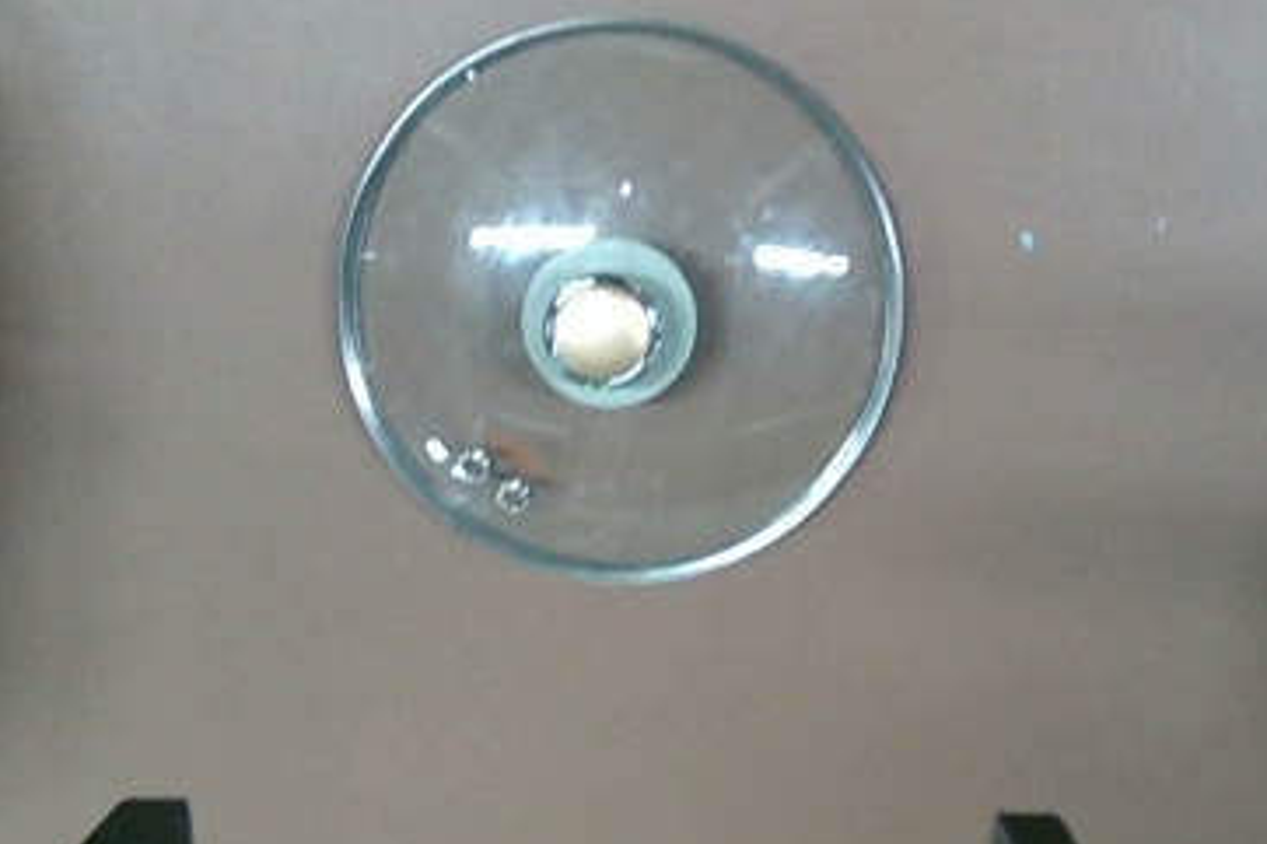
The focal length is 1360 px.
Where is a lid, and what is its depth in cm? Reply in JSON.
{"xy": [624, 253], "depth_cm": 54.5}
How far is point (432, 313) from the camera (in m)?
0.584
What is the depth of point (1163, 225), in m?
0.565
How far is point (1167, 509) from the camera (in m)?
0.585
